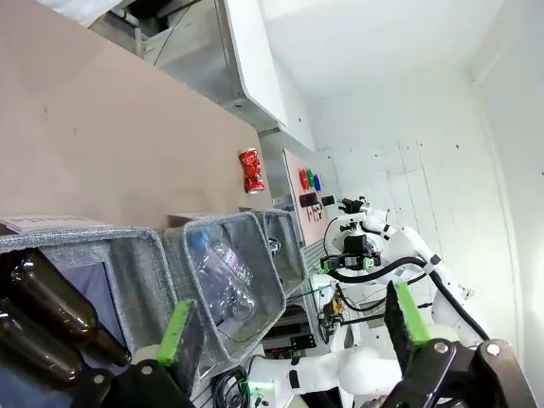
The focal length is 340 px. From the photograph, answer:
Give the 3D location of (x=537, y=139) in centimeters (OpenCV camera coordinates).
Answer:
(228.8, -57.2, 230.0)

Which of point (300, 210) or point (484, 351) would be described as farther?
point (300, 210)

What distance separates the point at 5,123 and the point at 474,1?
112.09 inches

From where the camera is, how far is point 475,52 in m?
2.91

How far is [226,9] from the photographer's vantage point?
1258 millimetres

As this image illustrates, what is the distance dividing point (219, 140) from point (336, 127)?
306.2 centimetres

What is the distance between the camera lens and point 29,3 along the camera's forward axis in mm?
332

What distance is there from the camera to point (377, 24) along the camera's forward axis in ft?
7.32

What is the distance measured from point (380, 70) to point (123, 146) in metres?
3.19

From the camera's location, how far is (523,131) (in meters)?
2.51

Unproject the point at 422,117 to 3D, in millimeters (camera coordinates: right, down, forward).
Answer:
(1644, -957, 3450)

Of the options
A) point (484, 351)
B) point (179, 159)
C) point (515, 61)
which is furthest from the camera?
point (515, 61)

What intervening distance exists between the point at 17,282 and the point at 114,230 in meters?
0.13

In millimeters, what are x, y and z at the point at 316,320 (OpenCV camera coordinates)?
(291, 770, 2182)

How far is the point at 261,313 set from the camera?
710 mm

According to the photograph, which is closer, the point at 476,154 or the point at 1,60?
the point at 1,60

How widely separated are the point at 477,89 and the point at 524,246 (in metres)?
1.78

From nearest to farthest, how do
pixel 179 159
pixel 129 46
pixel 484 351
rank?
pixel 484 351 → pixel 179 159 → pixel 129 46

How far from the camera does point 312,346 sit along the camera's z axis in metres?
2.11

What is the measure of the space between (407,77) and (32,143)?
12.604ft

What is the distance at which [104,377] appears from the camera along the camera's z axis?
0.283ft

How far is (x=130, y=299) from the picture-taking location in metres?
0.42

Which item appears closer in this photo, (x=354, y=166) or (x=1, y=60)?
(x=1, y=60)
